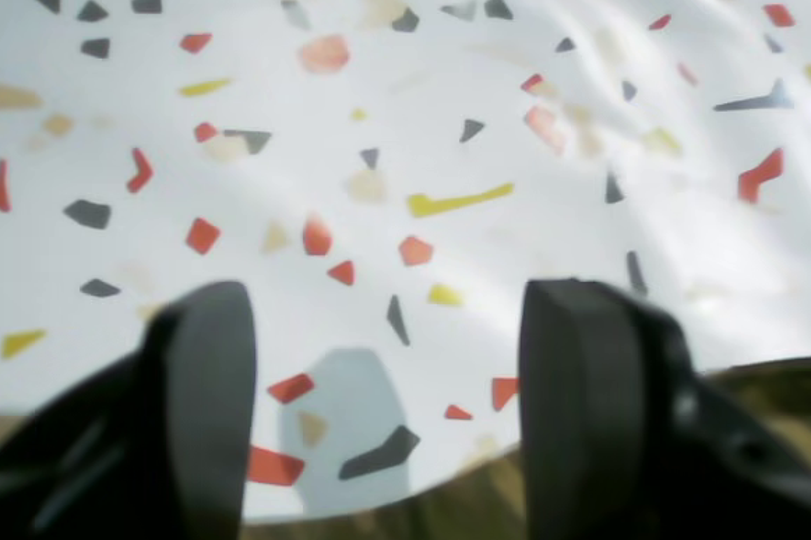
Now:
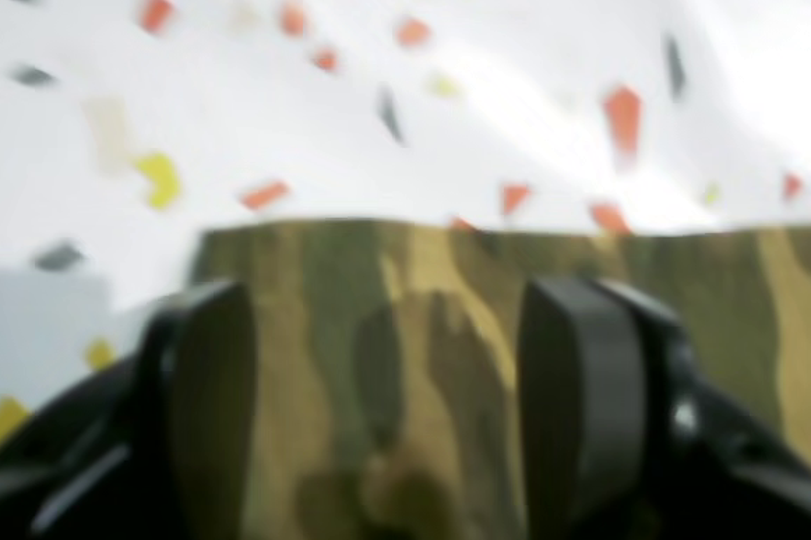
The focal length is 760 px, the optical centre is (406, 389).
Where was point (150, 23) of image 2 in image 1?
[199, 244]
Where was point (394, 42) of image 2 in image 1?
[401, 259]
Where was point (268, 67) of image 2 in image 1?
[295, 280]
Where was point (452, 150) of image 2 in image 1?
[450, 348]
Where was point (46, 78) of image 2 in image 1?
[111, 290]
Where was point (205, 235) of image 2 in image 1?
hidden
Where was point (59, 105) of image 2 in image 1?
[120, 311]
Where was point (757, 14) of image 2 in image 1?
[702, 234]
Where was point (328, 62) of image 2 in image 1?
[346, 275]
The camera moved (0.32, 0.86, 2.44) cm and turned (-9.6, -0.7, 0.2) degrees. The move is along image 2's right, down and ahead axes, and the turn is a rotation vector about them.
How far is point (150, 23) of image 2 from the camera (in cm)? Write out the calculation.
Same point in image 1: (199, 244)
Lens distortion: small
Without the rotation = (199, 244) rotated by (9.6, 0.7, -0.2) degrees = (199, 108)
Parallax in y = 108 - 23 = 85 px
Pixels from centre = 108 - 389 = -281 px
Depth = (focal length · move down - pixels from centre · move ahead) / parallax = (760 · 0.86 - (-281) · 2.44) / 85 = (653.6 - (-685.64)) / 85 = 1339.24 / 85 = 15.8 cm
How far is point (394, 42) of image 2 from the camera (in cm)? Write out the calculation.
Same point in image 1: (401, 259)
Lens distortion: small
Without the rotation = (401, 259) rotated by (9.6, 0.7, -0.2) degrees = (410, 123)
Parallax in y = 123 - 42 = 81 px
Pixels from centre = 123 - 389 = -266 px
Depth = (focal length · move down - pixels from centre · move ahead) / parallax = (760 · 0.86 - (-266) · 2.44) / 81 = (653.6 - (-649.04)) / 81 = 1302.64 / 81 = 16.1 cm
